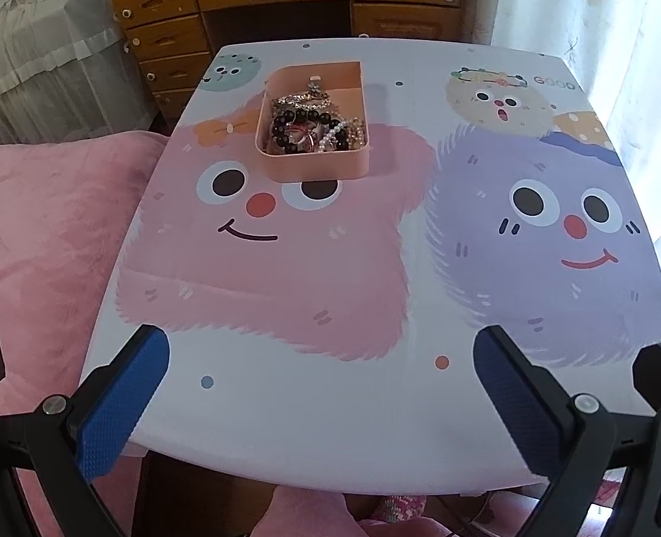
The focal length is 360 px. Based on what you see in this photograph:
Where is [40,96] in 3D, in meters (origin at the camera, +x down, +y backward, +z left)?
(-0.709, -1.091, 1.303)

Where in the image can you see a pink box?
[318, 165]

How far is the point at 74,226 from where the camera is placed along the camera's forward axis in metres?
0.593

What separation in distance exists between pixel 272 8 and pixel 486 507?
1663 millimetres

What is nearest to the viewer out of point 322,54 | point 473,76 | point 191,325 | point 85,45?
point 191,325

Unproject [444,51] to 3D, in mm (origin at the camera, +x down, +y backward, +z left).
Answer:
(-372, -528, -205)

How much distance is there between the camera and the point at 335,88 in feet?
1.599

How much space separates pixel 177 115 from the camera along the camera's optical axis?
1368mm

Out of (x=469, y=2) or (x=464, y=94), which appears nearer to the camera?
(x=464, y=94)

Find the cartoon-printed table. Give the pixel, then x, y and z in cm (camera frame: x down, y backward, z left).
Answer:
(362, 412), at (12.9, -30.3, -2.8)

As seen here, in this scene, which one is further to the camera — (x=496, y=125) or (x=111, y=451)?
(x=496, y=125)

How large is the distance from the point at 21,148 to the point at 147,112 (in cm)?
73.5

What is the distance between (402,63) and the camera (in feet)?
1.692

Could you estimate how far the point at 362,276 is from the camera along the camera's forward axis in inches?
14.17

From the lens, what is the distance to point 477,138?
16.90 inches

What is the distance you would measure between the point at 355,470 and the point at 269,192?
0.313 meters

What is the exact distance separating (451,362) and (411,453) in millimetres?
90

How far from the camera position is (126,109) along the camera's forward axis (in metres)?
1.256

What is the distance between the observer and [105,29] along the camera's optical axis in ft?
3.165
